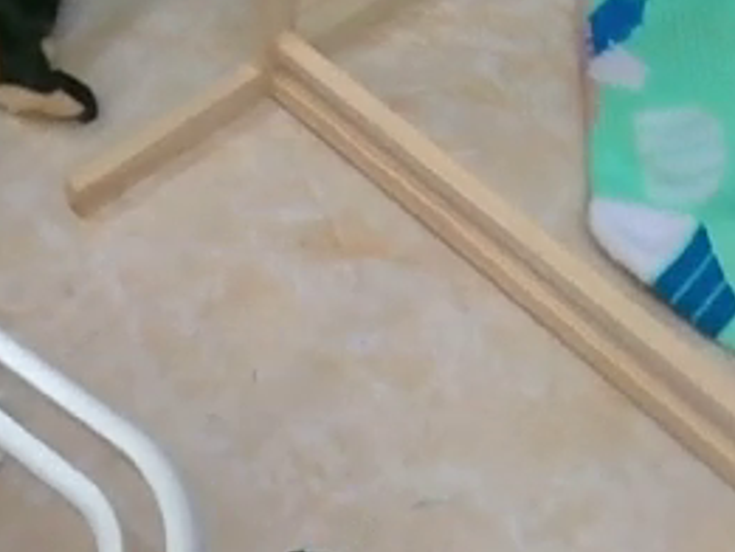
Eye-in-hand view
Question: Find which of the spot at pixel (680, 409) and the spot at pixel (581, 57) lies farther from the camera.
Answer: spot at pixel (581, 57)

Question: the depth at the spot at pixel (319, 353)? Measure in cm.
Answer: 60.8

Question: Under 100cm from the camera, the spot at pixel (128, 294)? Return a boolean.
Answer: true

